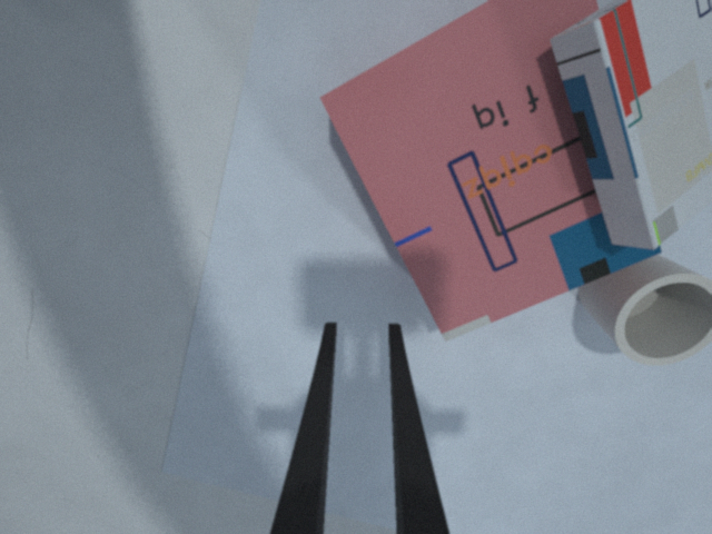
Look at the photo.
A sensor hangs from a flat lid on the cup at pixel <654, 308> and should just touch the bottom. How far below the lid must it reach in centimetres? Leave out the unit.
3.4
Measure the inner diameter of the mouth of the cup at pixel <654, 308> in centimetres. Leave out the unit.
3.9
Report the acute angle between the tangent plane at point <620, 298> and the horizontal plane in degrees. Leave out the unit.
88
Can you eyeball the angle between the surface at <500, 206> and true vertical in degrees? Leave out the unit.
90
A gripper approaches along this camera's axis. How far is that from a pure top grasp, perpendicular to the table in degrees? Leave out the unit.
23
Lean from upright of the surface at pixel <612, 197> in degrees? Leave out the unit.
25
